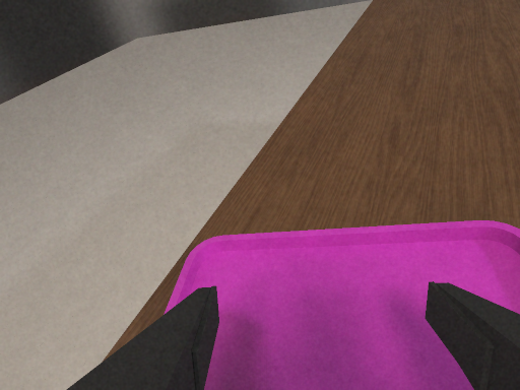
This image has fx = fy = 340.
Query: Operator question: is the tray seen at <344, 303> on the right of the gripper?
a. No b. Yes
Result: b
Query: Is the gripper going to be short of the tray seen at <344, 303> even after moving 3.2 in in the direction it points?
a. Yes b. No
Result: b
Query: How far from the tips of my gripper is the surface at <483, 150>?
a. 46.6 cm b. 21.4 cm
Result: b
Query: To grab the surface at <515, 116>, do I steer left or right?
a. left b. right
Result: b
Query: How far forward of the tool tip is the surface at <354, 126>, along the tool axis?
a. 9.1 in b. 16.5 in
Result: a
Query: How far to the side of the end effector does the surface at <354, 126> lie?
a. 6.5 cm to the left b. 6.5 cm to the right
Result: b
